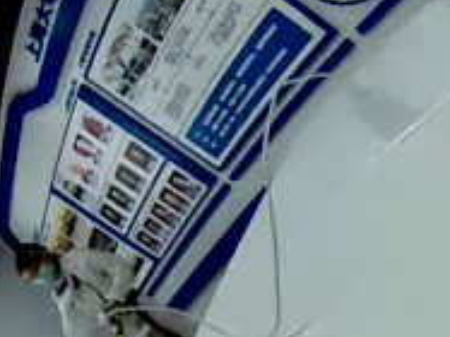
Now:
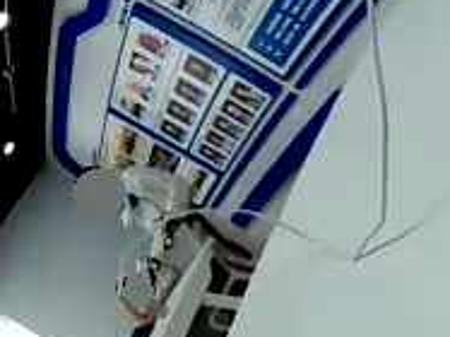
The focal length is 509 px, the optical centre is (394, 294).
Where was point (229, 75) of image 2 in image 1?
[167, 164]
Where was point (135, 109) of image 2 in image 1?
[77, 191]
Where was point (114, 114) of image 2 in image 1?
[56, 195]
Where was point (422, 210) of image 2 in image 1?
[310, 314]
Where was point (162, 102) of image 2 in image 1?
[102, 186]
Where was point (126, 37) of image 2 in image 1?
[71, 119]
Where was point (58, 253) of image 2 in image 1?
out of view
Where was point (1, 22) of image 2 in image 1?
out of view
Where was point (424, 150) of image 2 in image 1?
[317, 262]
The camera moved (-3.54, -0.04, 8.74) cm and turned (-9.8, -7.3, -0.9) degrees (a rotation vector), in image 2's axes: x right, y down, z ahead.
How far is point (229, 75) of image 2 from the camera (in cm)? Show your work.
Match in image 1: (167, 164)
Lens distortion: too large to triangulate
Estimated depth ≈ 268.7 cm
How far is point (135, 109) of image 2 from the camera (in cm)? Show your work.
Match in image 1: (77, 191)
Lens distortion: too large to triangulate
Estimated depth ≈ 303.0 cm
